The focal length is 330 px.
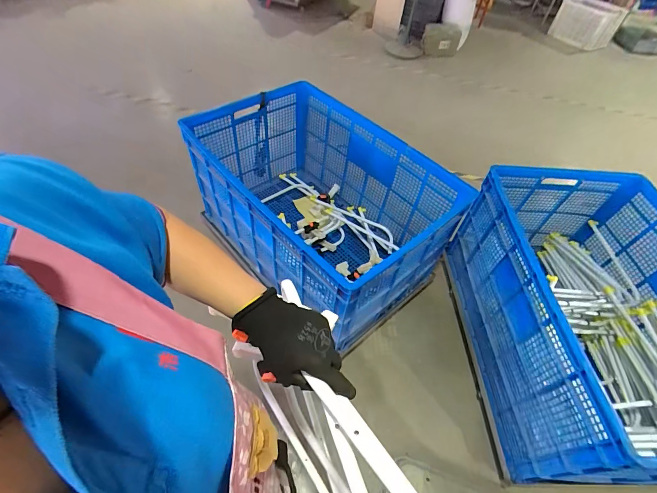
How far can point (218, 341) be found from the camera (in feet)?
0.876

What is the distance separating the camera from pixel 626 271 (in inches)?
58.44

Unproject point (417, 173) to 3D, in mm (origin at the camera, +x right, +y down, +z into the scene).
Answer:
(371, -302, 1387)

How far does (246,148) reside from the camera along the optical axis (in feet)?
5.511

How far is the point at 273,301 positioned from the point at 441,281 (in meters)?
1.442

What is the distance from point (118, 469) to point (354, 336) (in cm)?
121.6

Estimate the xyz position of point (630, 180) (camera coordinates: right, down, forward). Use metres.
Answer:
(1.224, -0.267, 1.353)

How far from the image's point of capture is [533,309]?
3.489 feet

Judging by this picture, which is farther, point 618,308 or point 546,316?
point 618,308

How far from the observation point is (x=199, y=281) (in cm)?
39.9

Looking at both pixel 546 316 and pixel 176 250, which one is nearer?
pixel 176 250

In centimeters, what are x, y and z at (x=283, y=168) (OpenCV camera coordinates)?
(-26.3, -45.2, 193.0)

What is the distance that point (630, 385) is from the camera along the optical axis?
1.272m

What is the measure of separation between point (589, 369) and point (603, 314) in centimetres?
65.7

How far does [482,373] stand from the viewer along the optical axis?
4.569 ft

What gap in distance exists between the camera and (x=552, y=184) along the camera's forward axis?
142.7 cm

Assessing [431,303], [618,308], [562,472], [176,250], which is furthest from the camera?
[431,303]

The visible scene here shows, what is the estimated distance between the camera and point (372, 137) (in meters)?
1.490

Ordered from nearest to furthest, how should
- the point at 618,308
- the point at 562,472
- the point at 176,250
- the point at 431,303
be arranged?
the point at 176,250, the point at 562,472, the point at 618,308, the point at 431,303

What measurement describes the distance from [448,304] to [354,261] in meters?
0.510

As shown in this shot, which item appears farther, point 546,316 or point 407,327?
point 407,327

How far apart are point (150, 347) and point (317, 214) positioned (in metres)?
1.632

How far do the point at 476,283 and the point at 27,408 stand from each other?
5.000 feet
